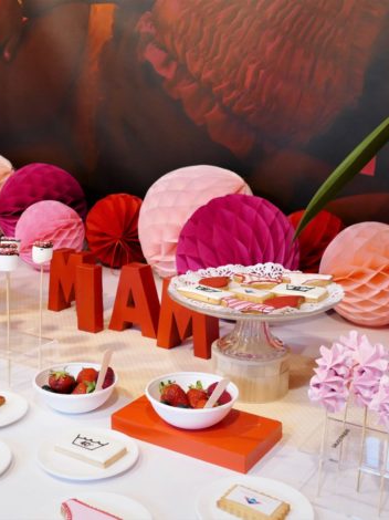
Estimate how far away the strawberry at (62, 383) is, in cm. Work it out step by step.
Edge pixels: (47, 382), (76, 382)
Real span ≈ 4.2 cm
Span in the image = 76 - 47 = 29 px
Focal length ≈ 660 px
Depth = focal length * real span / span in the image = 660 * 4.2 / 29 = 95.6 cm
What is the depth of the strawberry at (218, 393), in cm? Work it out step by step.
Edge pixels: (208, 399), (231, 399)
Real span ≈ 3.2 cm
Span in the image = 231 - 208 = 23 px
Depth = focal length * real span / span in the image = 660 * 3.2 / 23 = 91.8 cm
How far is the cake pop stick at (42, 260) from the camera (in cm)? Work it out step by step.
Edge pixels: (41, 241), (41, 368)
Real span ≈ 22.1 cm
Span in the image = 368 - 241 = 127 px
Depth = focal length * real span / span in the image = 660 * 22.1 / 127 = 114.9 cm
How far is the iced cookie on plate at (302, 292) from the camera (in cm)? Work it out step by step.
Edge pixels: (271, 289), (327, 295)
Real span ≈ 8.8 cm
Span in the image = sqrt((327 - 271)^2 + (295 - 289)^2) = 56 px
Depth = focal length * real span / span in the image = 660 * 8.8 / 56 = 103.7 cm
